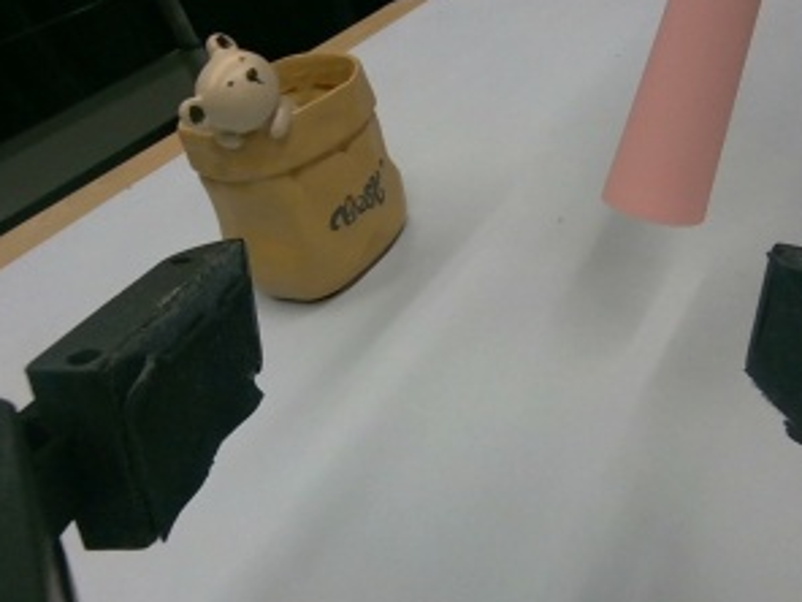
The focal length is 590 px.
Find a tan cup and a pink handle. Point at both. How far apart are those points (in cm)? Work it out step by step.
Tan cup: pixel (304, 188), depth ≈ 22.2 cm
Pink handle: pixel (665, 166), depth ≈ 16.1 cm
Offset across the image ≈ 11.5 cm
Depth offset = 22.2 - 16.1 = 6.1 cm
Straight-line distance = √(offset across the image² + depth offset²) = √(11.5² + 6.1²) = 13.0 cm
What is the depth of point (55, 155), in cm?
146.2
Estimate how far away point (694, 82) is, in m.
0.16
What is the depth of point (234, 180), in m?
0.22
